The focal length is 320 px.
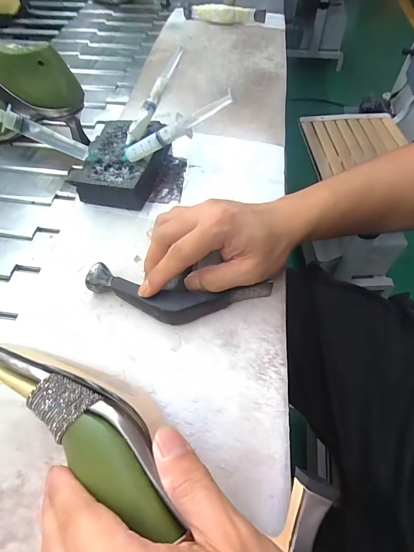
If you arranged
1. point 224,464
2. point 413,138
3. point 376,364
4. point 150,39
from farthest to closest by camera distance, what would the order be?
point 413,138
point 150,39
point 376,364
point 224,464

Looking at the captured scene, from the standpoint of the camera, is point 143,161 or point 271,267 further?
point 143,161

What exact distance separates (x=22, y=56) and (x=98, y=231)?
278 mm

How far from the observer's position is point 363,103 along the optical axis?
1670 mm

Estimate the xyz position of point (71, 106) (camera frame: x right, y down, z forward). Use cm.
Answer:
(-19.9, -24.9, 47.1)

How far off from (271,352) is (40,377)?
0.594ft

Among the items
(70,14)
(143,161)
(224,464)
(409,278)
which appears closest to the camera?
(224,464)

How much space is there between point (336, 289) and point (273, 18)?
0.627 meters

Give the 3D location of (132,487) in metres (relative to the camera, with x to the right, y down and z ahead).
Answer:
(-0.039, 0.111, 0.168)

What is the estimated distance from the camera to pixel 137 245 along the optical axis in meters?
0.347

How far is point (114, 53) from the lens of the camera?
76.4cm

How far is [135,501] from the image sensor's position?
6.52 inches

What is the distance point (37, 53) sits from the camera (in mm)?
423

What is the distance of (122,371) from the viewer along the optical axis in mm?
272

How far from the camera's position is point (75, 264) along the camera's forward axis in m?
0.359

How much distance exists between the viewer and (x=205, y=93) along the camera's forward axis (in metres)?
0.526

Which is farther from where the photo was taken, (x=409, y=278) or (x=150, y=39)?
(x=409, y=278)

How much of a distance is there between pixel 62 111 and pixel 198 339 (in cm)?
40.9

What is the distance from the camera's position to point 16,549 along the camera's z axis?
0.686ft

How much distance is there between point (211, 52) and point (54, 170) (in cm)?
36.9

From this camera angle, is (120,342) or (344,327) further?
(344,327)

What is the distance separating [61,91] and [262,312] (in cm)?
42.3

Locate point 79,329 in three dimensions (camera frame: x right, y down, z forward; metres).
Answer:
(-0.119, 0.050, 0.300)
